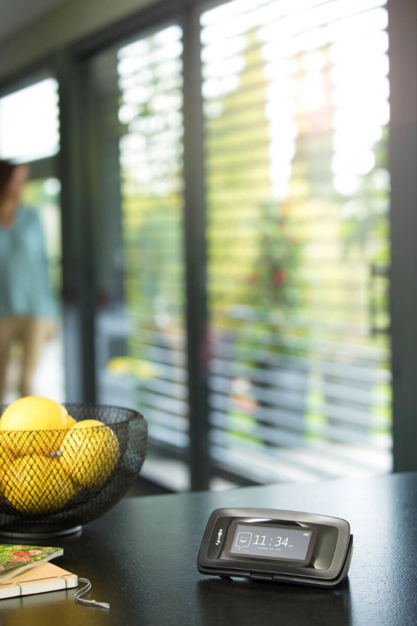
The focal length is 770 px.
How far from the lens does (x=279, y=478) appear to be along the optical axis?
2.48 m

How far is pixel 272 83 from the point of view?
2.43 metres

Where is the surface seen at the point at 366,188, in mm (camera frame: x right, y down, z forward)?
(440, -347, 2129)

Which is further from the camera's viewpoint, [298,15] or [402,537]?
[298,15]

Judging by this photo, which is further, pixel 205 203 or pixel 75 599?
pixel 205 203

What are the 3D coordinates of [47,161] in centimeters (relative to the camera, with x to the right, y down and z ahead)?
(-76, -71, 361)

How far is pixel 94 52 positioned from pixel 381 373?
1.99 metres

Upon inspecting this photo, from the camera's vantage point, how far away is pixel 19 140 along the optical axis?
3.85 metres

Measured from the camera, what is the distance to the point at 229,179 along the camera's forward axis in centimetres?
262

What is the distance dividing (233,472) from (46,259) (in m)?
1.55

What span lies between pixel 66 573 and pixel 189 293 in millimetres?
1925

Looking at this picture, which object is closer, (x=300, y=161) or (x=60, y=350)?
(x=300, y=161)

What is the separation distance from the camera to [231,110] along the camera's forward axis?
2586mm

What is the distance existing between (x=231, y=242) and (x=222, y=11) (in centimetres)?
77

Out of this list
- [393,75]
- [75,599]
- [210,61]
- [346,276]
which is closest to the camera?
[75,599]

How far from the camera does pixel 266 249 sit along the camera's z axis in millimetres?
2473

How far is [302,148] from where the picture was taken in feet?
7.64

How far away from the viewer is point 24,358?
12.4 feet

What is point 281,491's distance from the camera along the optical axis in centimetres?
117

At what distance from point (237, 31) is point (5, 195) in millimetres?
1739

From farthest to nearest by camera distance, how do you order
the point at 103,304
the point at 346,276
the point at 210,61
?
1. the point at 103,304
2. the point at 210,61
3. the point at 346,276

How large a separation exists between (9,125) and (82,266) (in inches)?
41.1

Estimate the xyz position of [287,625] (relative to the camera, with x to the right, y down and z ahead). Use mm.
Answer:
(76, 299, 733)
